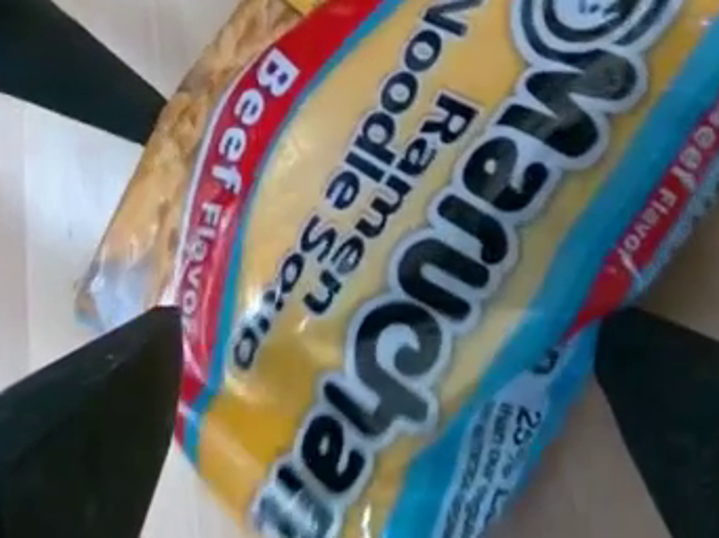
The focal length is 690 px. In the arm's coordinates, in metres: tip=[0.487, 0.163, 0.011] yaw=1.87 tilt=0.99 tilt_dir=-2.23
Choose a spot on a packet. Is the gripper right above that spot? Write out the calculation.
Packet: at (461, 154)
Where the gripper would land: (409, 336)
Gap right in the picture ≈ 0.022 m
Gap up in the picture ≈ 0.018 m
Picture right, in the arm's axes = (cos(yaw), sin(yaw)) = (cos(1.87), sin(1.87)) = (-0.295, 0.956)
Picture up, in the arm's axes = (-sin(yaw), cos(yaw)) = (-0.956, -0.295)
Move = gap right × picture right + gap up × picture up = 0.022 × (-0.295, 0.956) + 0.018 × (-0.956, -0.295) = (-0.024, 0.016) m
New position = tip + move = (0.487, 0.163) + (-0.024, 0.016) = (0.463, 0.179) m
Length of the move = √((-0.024)² + 0.016²) = 0.029 m
Lined up (within 0.02 m)? 0.029 ≥ 0.02, so no
